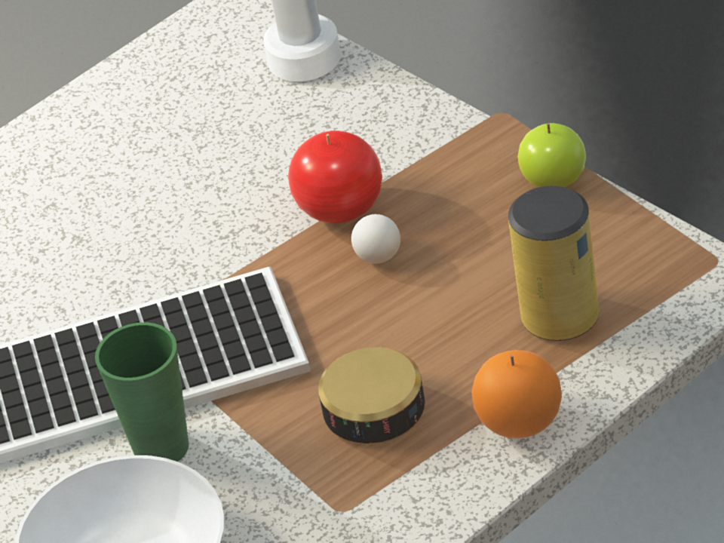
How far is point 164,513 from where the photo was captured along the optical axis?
7.132 feet

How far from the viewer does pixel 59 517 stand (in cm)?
216.8

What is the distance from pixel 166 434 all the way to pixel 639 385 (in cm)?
38.8

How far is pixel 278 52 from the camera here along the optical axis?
100.83 inches

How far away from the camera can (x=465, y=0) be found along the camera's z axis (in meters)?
3.701

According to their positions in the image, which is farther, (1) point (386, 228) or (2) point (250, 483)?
(1) point (386, 228)

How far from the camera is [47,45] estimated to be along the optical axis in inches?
147.74

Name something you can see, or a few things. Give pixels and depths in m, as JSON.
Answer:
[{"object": "cup", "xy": [145, 388], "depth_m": 2.154}, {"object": "ball", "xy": [375, 238], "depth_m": 2.345}]

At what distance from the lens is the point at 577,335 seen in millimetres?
2268

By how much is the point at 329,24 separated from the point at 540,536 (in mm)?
691

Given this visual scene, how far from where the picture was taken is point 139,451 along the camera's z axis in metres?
2.216

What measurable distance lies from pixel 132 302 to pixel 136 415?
0.223m

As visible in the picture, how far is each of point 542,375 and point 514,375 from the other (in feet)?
0.075

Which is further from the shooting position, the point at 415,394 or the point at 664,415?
the point at 664,415

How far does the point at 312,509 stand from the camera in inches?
85.45

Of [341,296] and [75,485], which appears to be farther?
[341,296]

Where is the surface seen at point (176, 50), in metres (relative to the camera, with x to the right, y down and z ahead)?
(-0.181, -0.215, 2.641)

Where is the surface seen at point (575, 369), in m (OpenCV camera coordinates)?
(0.176, 0.081, 2.246)
